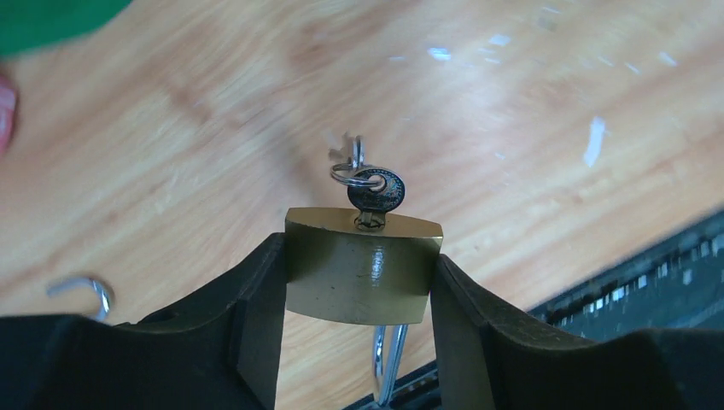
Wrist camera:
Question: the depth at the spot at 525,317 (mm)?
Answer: Approximately 84 millimeters.

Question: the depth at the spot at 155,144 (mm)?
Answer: Approximately 247 millimeters.

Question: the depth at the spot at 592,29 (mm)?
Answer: Approximately 248 millimeters.

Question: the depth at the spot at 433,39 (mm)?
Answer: Approximately 241 millimeters.

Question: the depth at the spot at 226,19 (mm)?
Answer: Approximately 226 millimeters.

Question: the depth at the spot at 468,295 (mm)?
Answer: Approximately 96 millimeters.

